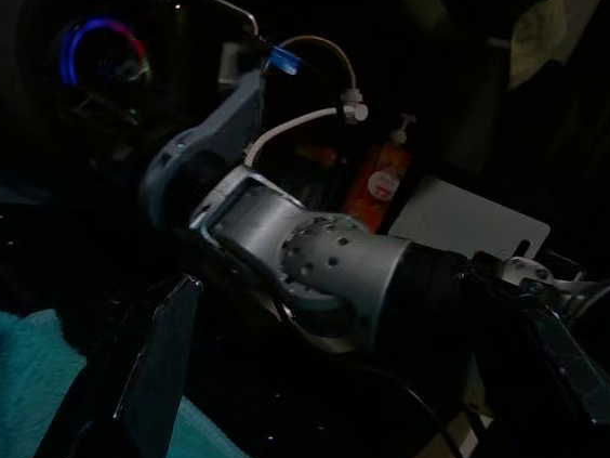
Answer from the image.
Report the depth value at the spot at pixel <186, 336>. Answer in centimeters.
9.9 centimeters
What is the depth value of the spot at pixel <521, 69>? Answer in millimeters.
733 millimeters
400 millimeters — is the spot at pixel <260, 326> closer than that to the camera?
yes
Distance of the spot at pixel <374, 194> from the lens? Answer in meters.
0.907 meters
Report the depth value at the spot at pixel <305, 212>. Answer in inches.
9.9 inches
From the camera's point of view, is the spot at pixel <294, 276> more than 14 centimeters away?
yes
